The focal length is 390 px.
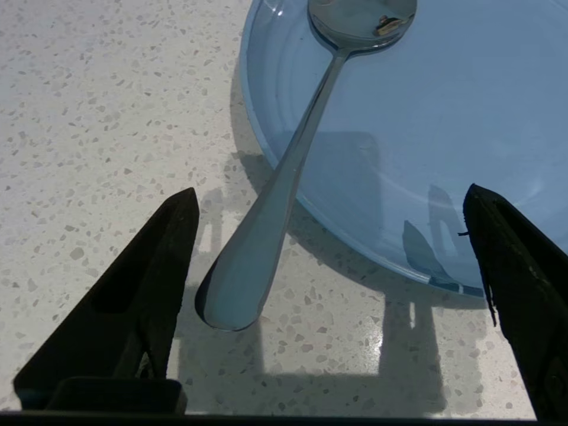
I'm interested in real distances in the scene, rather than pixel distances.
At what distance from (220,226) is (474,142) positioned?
119mm

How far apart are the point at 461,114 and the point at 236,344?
14.1 centimetres

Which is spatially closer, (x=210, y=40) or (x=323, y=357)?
(x=323, y=357)

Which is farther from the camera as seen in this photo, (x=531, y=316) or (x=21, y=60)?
(x=21, y=60)

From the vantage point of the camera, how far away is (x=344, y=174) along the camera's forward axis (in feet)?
0.535

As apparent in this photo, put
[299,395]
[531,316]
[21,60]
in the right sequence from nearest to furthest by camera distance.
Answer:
[531,316] < [299,395] < [21,60]

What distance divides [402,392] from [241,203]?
9.9 cm

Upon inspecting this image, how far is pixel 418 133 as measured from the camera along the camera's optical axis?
172mm

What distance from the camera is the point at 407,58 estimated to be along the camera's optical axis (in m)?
0.185

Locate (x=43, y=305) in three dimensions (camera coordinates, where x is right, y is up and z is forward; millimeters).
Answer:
(-97, -37, 156)

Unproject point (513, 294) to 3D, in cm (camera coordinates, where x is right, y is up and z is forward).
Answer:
(5.5, -1.9, 9.0)

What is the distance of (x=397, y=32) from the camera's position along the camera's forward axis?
7.11 inches

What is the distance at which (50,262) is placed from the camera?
0.536ft

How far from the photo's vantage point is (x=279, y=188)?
15.4 cm

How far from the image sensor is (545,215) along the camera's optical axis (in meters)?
0.160

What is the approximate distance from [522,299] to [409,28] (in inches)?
6.03

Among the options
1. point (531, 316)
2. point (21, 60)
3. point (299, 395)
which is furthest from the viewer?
point (21, 60)

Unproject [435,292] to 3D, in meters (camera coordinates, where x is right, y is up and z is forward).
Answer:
(0.061, -0.032, 0.154)

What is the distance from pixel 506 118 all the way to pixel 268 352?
148 millimetres

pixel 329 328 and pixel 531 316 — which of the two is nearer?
pixel 531 316

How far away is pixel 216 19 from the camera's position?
0.210m

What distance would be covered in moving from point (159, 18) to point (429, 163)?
161 mm

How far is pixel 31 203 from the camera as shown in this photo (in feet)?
0.568
